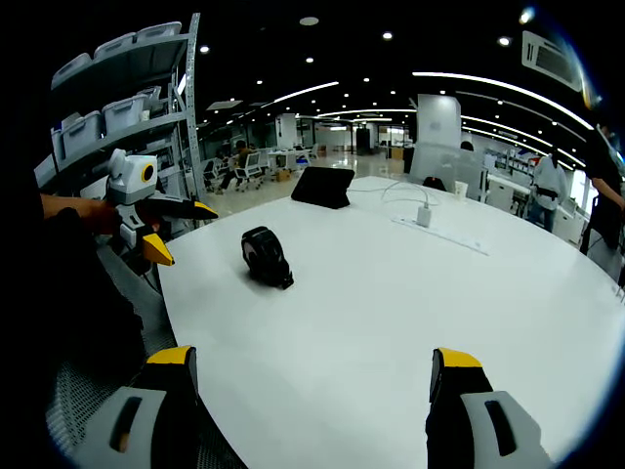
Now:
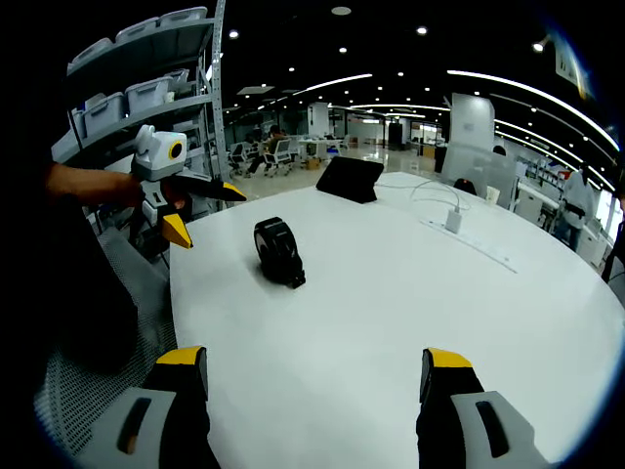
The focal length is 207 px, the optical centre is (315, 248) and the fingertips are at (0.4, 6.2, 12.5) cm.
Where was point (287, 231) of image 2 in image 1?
[273, 237]
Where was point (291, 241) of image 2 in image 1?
[278, 246]
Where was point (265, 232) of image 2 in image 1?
[252, 240]
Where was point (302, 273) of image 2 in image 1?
[290, 275]
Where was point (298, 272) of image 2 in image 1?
[286, 274]
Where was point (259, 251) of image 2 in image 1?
[247, 259]
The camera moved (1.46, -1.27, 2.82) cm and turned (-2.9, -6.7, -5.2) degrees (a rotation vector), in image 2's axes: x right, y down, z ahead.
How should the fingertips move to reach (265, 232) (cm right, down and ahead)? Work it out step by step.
Match in image 1: (252, 240)
Lens distortion: small
Without the rotation = (252, 240) rotated by (2.9, 6.7, 5.2) degrees = (279, 225)
Parallax in x = 279 - 265 = 14 px
Pixels from centre = 279 - 315 = -36 px
Depth = (focal length * move right - pixels from centre * move ahead) / parallax = (207 * 1.46 - (-36) * 2.82) / 14 = (302.22 - (-101.52)) / 14 = 403.74 / 14 = 28.8 cm
Right of the camera: about -7.1 cm
Down from the camera: about -2.4 cm
Offset = (right, down, depth) - fingertips = (-7.1, -2.4, 28.8) - (0.4, 6.2, 12.5) = (-7.5, -8.6, 16.3) cm
Would closing now pinch that exact spot? no
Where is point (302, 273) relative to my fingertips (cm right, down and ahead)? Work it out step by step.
Match in image 1: (290, 275)
Lens distortion: too large to triangulate
Depth: about 31.2 cm
Right of the camera = (x - centre x) * depth / focal length = (302 - 315) * 31.2 / 207 = -2.0 cm
Down from the camera = (y - centre y) * depth / focal length = (273 - 248) * 31.2 / 207 = 3.8 cm
Offset = (right, down, depth) - fingertips = (-2.0, 3.8, 31.2) - (0.4, 6.2, 12.5) = (-2.4, -2.4, 18.7) cm
Would closing now pinch that exact spot? no
